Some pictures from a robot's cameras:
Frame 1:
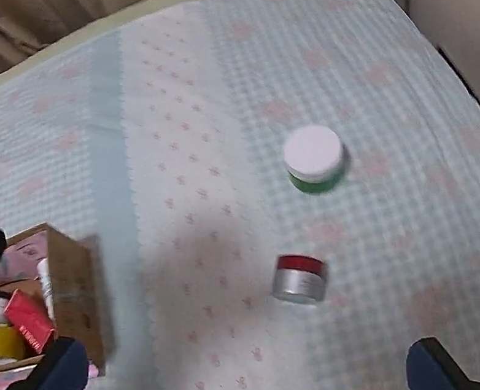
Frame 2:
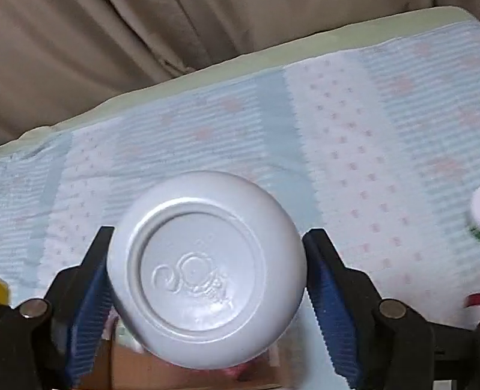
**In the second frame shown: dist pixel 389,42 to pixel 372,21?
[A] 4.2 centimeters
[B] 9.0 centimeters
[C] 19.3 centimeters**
B

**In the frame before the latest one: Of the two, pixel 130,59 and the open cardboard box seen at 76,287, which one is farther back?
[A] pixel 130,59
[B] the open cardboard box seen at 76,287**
A

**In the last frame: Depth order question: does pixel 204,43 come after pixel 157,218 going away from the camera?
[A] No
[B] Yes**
B

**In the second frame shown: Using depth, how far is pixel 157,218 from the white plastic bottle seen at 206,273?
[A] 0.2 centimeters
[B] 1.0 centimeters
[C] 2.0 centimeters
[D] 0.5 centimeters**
C

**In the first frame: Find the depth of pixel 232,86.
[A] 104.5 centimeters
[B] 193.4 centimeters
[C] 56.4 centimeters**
C

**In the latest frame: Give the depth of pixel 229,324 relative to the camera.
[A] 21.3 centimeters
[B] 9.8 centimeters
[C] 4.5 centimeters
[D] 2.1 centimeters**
B

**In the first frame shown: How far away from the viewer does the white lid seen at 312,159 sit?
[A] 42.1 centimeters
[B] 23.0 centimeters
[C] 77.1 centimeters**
A

